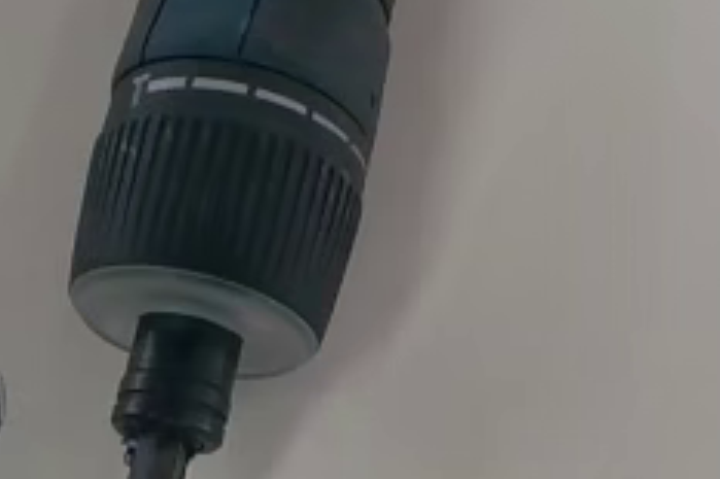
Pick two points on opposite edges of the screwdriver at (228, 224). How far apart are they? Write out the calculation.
Actual size ≈ 3.5 cm
Opposite edges: (83, 195), (350, 249)
Size in the image = √((350 − 83)² + (249 − 195)²) = 272 px
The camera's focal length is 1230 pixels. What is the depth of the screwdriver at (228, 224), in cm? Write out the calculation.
Distance from the camera = focal length × actual size ÷ size in the image = 1230 × 3.5 ÷ 272 = 15.8 cm
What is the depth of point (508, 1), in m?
0.201
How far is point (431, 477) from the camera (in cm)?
16.4
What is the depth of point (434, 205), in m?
0.184
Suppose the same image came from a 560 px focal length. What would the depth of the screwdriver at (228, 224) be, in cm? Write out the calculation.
Distance from the camera = focal length × actual size ÷ size in the image = 560 × 3.5 ÷ 272 = 7.2 cm
